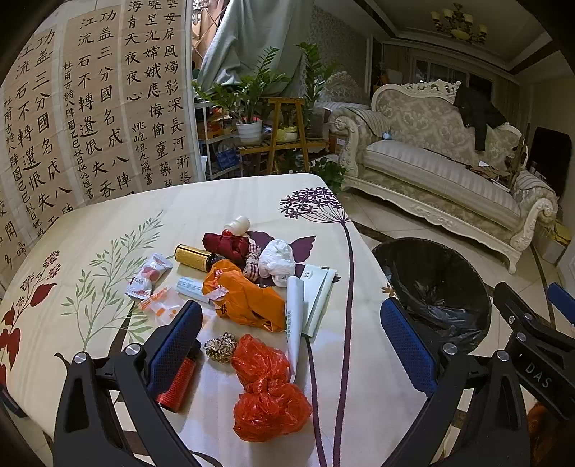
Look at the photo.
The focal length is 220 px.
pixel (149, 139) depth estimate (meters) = 0.755
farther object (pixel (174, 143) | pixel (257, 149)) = pixel (257, 149)
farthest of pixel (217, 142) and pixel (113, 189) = pixel (217, 142)
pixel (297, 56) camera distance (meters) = 1.208
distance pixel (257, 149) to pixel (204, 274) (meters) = 1.054
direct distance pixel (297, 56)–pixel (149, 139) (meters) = 1.226
